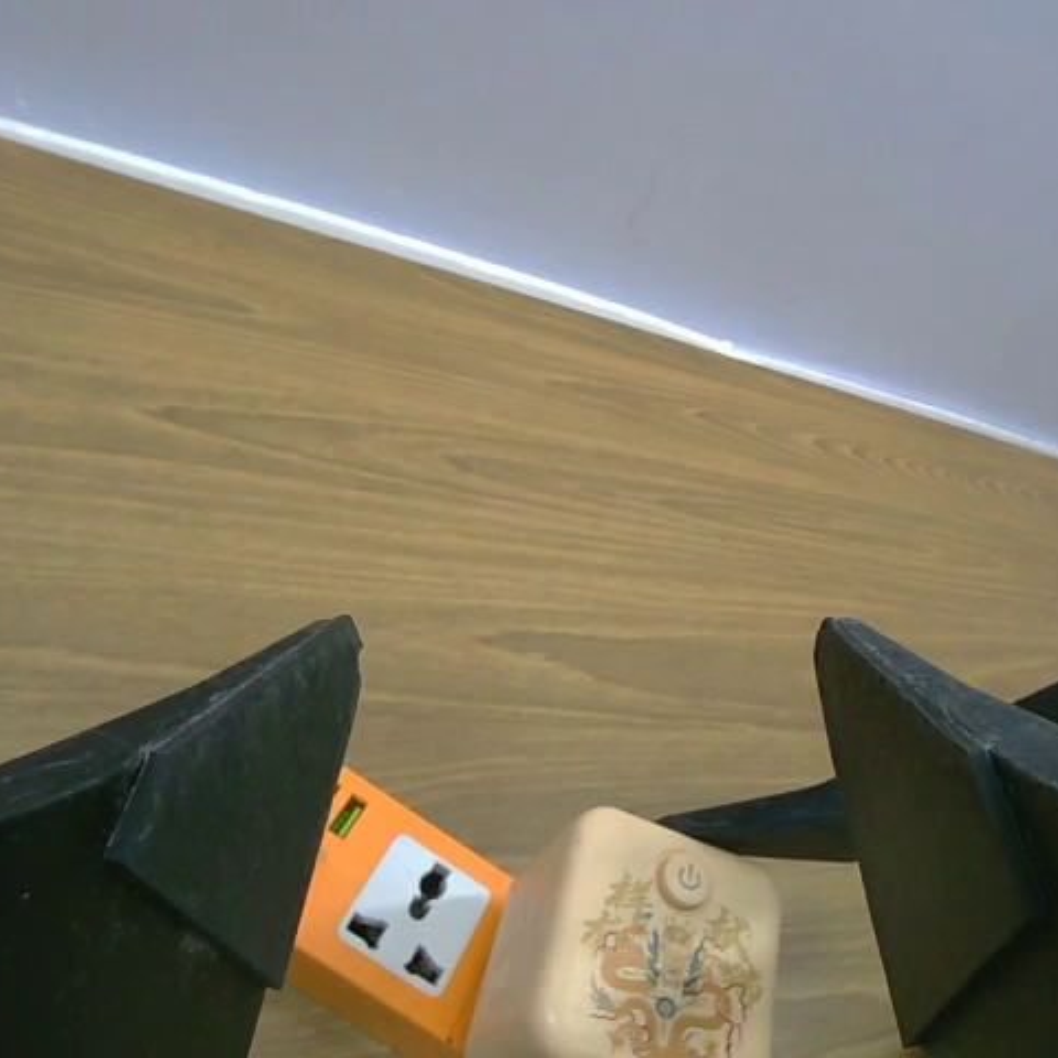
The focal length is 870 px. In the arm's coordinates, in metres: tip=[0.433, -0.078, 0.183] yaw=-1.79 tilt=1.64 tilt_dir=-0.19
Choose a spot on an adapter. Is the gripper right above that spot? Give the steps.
Adapter: pixel (402, 913)
Spot straight below the gripper: (372, 904)
Error right in the picture ~ 0.009 m
Error up in the picture ~ -0.001 m
Picture right, in the arm's axes = (cos(yaw), sin(yaw)) = (cos(-1.79), sin(-1.79)) = (-0.217, -0.976)
Picture up, in the arm's axes = (-sin(yaw), cos(yaw)) = (0.976, -0.217)
Move = error right * picture right + error up * picture up = 0.009 * (-0.217, -0.976) + (-0.001) * (0.976, -0.217) = (-0.003, -0.009) m
Target = tip + move = (0.433, -0.078) + (-0.003, -0.009) = (0.430, -0.087) m
Length of the move = sqrt((-0.003)**2 + (-0.009)**2) = 0.009 m
Lined up (within 0.02 m)? 0.009 < 0.02, so yes
